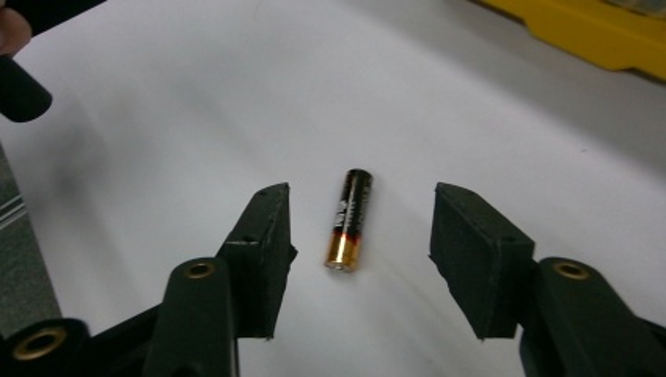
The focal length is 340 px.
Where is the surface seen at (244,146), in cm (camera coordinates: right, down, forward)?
(-5.3, -2.5, 20.4)

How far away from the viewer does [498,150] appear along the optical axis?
176 millimetres

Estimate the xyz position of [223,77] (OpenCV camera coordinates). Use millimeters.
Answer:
(-76, -77, 238)

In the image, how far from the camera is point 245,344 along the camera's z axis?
0.484ft

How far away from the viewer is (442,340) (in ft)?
0.449

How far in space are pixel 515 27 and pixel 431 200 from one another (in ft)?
0.456

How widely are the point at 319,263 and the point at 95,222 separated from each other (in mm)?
135

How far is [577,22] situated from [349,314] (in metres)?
0.196

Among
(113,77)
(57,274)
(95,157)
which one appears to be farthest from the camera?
(113,77)

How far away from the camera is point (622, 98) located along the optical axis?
0.180 meters

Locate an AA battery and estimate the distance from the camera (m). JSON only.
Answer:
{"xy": [351, 228], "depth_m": 0.154}

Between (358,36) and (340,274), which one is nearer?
(340,274)

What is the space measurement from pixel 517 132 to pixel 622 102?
57mm

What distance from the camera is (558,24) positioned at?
7.60 inches

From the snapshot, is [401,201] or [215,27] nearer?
[401,201]

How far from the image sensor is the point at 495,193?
0.164 m

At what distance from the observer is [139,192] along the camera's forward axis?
19.9 cm

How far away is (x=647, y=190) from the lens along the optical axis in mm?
153
